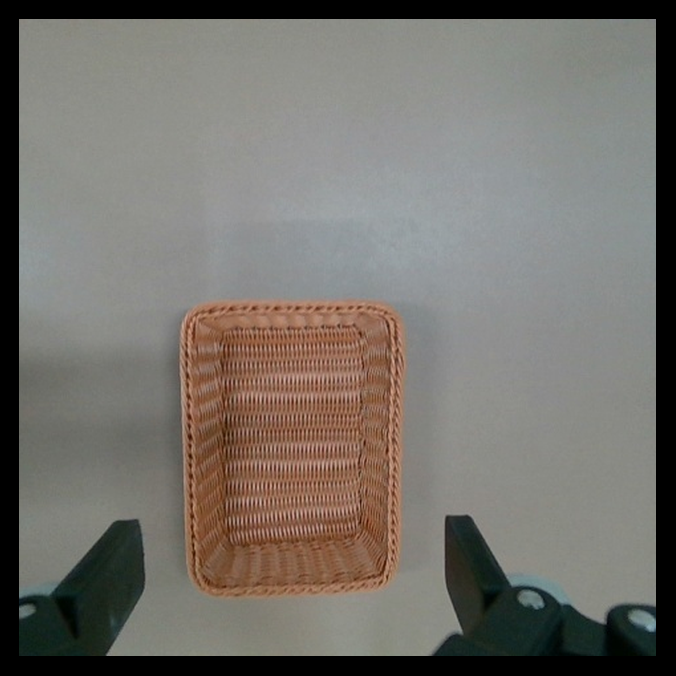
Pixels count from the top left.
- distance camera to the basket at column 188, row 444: 0.568 meters.
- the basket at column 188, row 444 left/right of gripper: Left.
